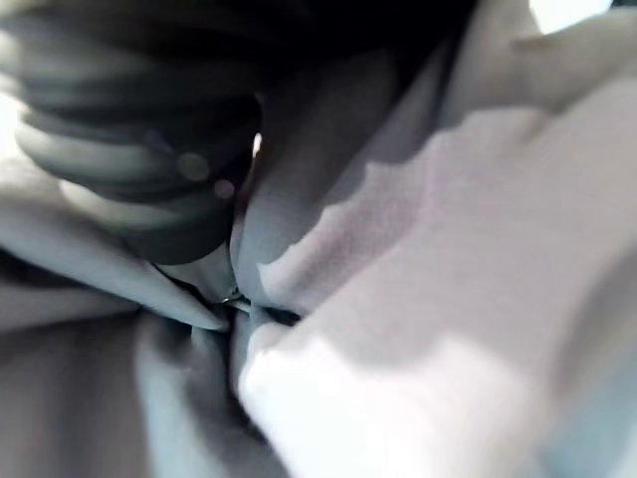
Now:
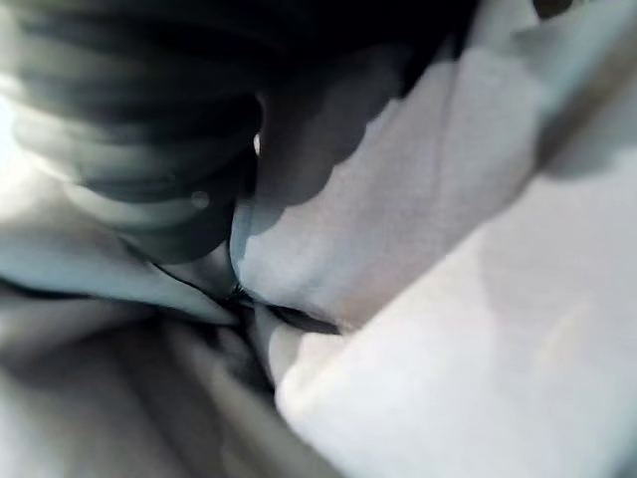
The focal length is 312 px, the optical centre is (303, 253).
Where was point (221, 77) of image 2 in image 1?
on the gripper
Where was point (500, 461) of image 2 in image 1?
out of view
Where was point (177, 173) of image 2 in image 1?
on the gripper
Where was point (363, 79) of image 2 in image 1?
moved
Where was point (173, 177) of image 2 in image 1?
on the gripper
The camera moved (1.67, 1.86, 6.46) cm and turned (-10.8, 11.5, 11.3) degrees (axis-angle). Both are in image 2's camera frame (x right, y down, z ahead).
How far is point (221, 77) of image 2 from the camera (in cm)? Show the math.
Match in image 1: it moves with the camera, so can't triangulate
Depth by eye ≈ 6.2 cm
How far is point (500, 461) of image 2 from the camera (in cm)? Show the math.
Match in image 1: out of view, so can't triangulate
Depth by eye ≈ 5.2 cm
